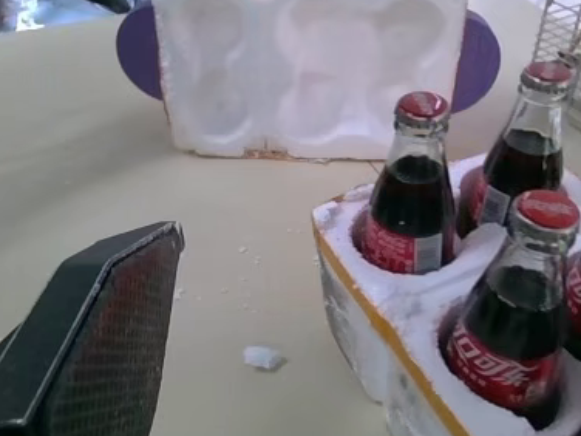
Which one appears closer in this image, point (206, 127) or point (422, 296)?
point (422, 296)

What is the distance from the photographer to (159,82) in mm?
568

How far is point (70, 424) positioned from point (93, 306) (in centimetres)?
1.3

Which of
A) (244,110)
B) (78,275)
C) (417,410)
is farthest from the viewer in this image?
(244,110)

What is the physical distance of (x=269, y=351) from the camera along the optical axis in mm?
409

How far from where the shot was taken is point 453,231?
342 mm

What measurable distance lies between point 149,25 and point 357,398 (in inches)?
13.80

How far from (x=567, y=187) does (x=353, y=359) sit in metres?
0.174

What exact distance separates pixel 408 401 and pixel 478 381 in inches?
1.72

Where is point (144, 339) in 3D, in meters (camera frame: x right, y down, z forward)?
(-0.020, 0.016, 0.083)

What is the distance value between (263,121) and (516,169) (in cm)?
25.4

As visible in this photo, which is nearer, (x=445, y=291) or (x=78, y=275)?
(x=78, y=275)

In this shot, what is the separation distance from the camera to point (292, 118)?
0.544 metres

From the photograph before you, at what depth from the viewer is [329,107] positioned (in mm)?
539

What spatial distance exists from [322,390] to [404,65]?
0.282 m

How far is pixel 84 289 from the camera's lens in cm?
7.1

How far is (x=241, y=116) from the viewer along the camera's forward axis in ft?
1.777

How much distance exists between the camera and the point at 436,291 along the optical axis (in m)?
0.320

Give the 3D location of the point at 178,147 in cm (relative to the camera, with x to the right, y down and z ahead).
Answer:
(-10.4, -6.6, 56.9)

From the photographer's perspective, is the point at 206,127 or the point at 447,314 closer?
the point at 447,314

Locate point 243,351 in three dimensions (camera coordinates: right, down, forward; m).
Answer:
(-0.031, 0.089, 0.409)

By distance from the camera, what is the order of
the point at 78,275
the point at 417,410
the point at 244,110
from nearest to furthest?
the point at 78,275
the point at 417,410
the point at 244,110

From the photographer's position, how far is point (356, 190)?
1.233 ft
